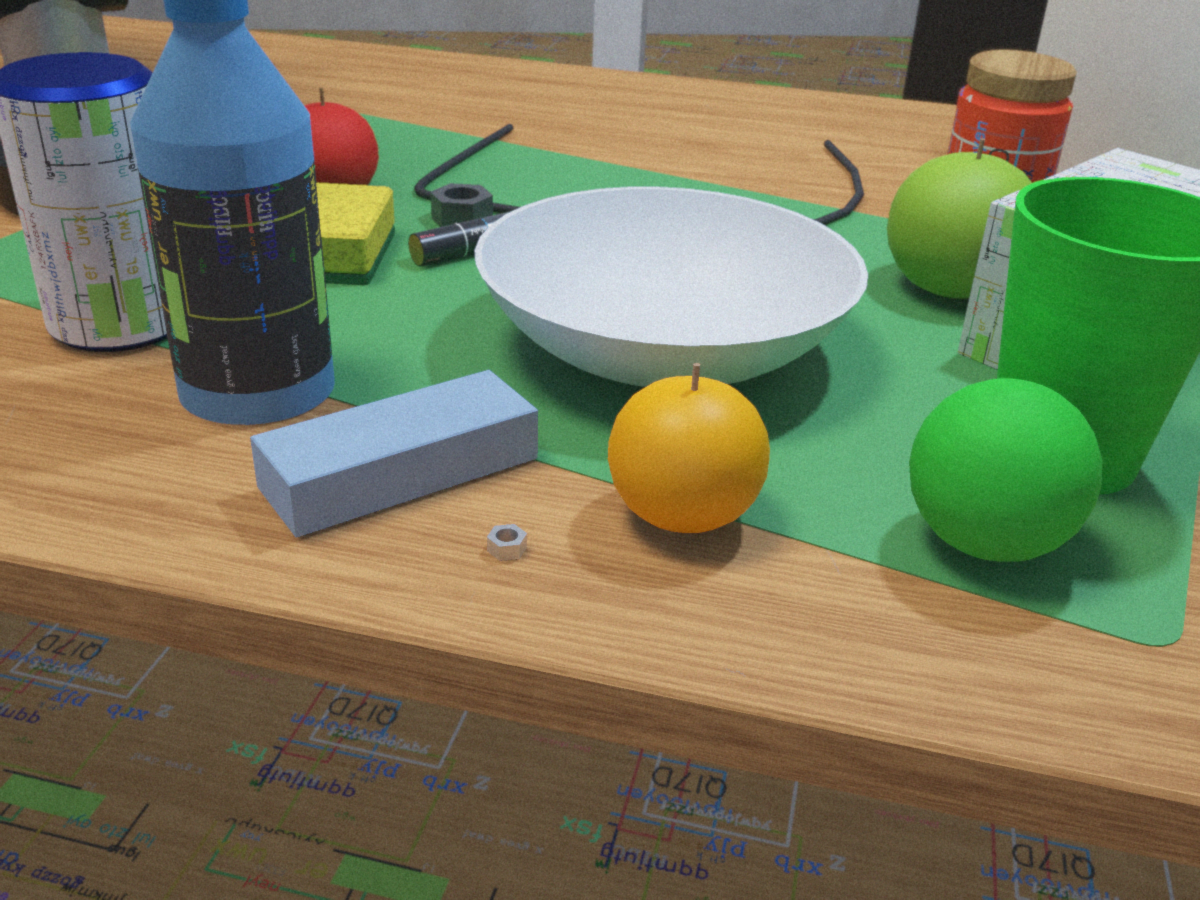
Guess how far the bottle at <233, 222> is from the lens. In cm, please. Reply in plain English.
The bottle at <233, 222> sits about 45.5 centimeters away.
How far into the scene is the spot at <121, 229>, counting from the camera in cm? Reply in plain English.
Its depth is about 52.2 centimeters.
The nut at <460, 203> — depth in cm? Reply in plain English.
That's 68.3 centimeters.
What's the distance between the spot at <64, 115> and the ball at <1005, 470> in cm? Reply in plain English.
Estimated: 39.6 centimeters.
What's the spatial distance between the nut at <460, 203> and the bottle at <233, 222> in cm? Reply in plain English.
Around 24.2 centimeters, point to point.
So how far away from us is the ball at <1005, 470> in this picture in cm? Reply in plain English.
Roughly 40.1 centimeters from the viewpoint.
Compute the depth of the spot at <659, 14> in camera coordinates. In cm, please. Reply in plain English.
I'd estimate 368.0 centimeters.
